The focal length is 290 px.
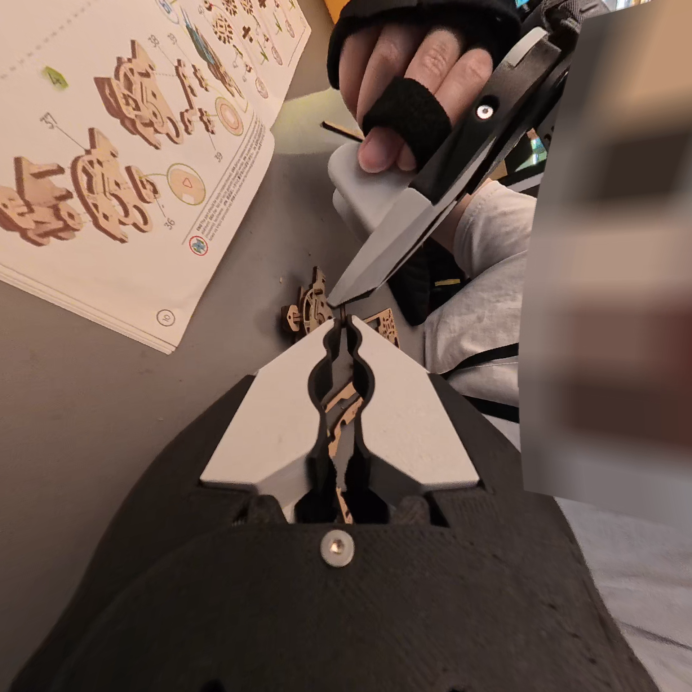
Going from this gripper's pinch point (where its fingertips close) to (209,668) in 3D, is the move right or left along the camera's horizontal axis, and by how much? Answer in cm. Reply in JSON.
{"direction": "left", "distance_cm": 1.8}

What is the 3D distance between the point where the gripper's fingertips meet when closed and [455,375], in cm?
25.8

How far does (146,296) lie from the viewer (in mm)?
104

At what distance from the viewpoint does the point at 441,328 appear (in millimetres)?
391

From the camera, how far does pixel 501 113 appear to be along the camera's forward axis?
0.111 m

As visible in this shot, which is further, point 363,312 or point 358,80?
point 363,312

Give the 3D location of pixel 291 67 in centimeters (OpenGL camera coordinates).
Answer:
(-4.0, 20.4, -21.3)

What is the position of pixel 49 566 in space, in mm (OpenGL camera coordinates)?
(-78, -58, -76)

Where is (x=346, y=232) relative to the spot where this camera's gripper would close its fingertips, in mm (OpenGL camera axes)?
(1, 86, -103)

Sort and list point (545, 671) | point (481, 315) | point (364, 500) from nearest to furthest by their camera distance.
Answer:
point (545, 671)
point (364, 500)
point (481, 315)

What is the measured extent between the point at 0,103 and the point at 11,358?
6.7 cm

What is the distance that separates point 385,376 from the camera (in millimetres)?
95

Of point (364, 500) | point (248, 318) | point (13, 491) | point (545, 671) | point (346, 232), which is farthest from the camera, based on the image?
point (346, 232)

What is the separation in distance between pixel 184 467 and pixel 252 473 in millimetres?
16

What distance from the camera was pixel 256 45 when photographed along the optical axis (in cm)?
17.7

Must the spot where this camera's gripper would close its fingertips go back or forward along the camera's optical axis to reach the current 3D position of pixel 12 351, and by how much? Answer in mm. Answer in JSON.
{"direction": "back", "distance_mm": 77}

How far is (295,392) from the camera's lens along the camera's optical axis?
0.291 feet

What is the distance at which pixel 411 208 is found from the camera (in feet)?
0.416

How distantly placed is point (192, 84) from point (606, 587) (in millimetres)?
434

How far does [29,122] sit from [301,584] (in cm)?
13.2

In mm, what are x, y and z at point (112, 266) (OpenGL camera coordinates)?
(-77, 26, -96)

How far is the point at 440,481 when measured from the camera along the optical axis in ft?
0.211

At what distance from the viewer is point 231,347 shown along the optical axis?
13.5 centimetres

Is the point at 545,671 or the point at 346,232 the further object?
the point at 346,232

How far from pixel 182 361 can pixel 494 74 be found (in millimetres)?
165

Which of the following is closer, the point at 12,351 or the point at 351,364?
the point at 12,351

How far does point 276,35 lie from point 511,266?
31.7 cm
